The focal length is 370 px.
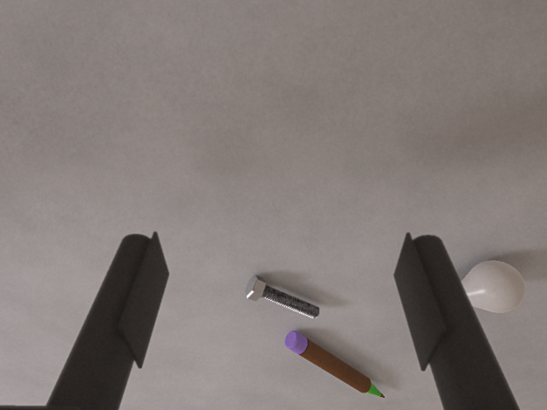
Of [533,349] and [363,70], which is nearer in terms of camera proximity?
[363,70]

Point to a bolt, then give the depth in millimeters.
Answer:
(278, 297), 217 millimeters

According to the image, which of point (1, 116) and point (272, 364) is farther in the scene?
point (272, 364)

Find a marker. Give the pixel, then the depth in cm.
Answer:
(330,363), 26.1 cm

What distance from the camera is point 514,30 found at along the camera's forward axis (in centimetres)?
13.0

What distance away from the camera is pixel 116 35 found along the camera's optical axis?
135mm

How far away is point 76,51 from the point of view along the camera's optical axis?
0.454 feet

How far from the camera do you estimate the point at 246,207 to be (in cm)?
18.5

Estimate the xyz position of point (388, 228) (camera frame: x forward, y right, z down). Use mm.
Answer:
(192, 60, 12)

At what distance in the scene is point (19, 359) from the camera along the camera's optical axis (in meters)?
0.290

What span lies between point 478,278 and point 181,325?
18.6 cm

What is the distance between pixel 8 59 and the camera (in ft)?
0.464

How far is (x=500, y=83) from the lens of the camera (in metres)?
0.142

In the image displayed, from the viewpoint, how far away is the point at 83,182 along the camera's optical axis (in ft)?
0.584

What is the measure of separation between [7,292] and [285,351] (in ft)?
0.618

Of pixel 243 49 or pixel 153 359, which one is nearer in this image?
pixel 243 49

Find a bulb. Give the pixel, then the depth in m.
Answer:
[495,286], 0.186 m

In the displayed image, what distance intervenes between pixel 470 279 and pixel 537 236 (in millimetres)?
40

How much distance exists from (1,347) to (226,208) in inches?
9.00

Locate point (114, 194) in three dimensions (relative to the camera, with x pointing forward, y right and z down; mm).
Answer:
(182, -78, -5)
